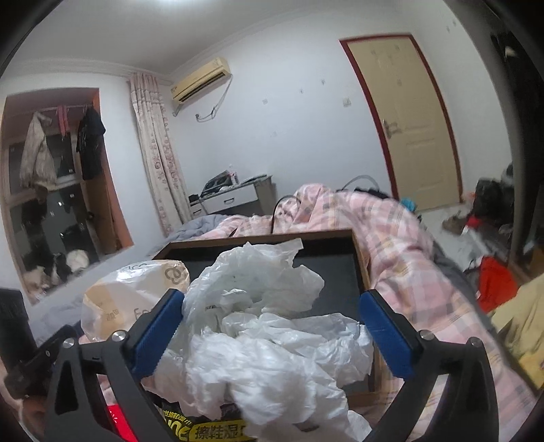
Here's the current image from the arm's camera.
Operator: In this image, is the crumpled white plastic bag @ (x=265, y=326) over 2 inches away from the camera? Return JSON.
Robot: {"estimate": true}
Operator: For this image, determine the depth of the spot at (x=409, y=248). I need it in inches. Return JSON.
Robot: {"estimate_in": 11.2}
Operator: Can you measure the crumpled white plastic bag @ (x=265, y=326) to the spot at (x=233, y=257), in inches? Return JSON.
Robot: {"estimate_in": 1.7}
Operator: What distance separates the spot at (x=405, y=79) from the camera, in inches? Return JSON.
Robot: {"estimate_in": 53.4}
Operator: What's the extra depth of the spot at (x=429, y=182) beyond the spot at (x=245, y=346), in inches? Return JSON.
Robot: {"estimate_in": 62.3}
